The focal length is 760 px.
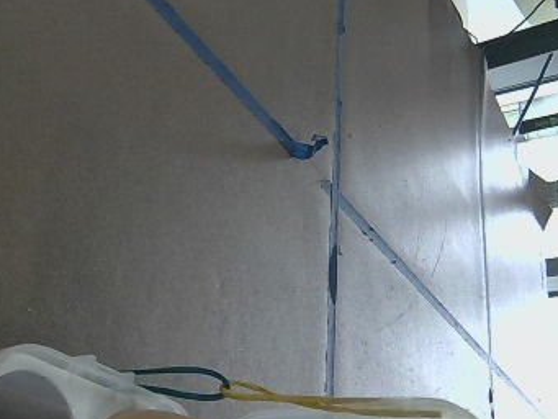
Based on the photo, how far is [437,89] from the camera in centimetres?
81.6

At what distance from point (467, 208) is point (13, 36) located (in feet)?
2.133

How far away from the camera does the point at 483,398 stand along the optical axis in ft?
2.557

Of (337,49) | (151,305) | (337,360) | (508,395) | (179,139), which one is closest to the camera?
(151,305)

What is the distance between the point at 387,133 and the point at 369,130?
0.149ft

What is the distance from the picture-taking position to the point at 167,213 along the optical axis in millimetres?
332

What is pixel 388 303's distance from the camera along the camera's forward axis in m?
0.573

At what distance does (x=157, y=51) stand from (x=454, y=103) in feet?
1.884

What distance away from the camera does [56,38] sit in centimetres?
28.6

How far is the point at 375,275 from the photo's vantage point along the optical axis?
55.8 cm

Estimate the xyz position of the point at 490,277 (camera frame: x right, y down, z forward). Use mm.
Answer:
(240, 79, 898)

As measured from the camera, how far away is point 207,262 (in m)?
0.355

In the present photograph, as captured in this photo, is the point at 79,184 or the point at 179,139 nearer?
the point at 79,184

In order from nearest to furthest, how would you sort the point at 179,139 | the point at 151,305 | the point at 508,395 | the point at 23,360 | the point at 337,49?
the point at 23,360 < the point at 151,305 < the point at 179,139 < the point at 337,49 < the point at 508,395

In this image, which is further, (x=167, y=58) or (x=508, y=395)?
(x=508, y=395)

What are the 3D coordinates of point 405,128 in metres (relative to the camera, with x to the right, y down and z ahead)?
(0.108, -0.069, 0.683)

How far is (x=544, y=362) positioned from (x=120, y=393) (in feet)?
3.269

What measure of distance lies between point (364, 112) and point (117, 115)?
0.311m

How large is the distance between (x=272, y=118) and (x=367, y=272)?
0.497 ft

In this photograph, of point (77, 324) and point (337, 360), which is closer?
point (77, 324)

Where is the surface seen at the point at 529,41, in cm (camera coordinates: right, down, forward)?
(33.1, -22.2, 108.0)

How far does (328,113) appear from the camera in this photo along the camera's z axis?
0.525 meters

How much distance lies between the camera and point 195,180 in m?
0.358
